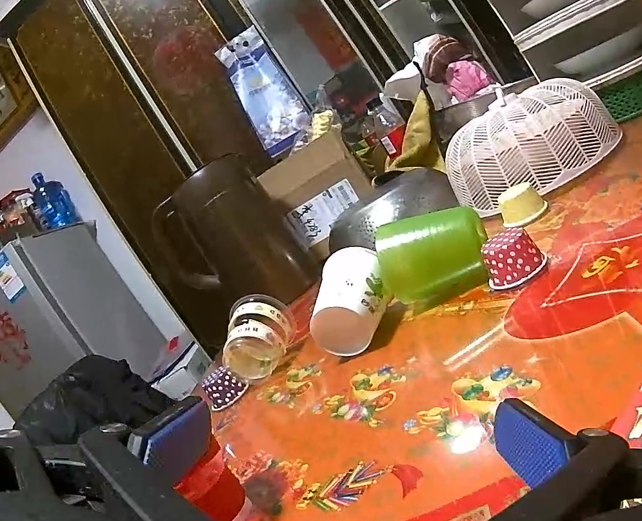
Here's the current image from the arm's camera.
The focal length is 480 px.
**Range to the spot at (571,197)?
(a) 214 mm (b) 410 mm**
(b)

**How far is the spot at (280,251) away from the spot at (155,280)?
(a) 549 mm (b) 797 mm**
(b)

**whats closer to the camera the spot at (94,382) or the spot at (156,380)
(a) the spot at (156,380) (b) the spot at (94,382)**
(b)

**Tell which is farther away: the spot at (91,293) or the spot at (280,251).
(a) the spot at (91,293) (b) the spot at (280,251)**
(a)

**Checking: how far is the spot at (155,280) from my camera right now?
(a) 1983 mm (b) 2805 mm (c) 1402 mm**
(c)

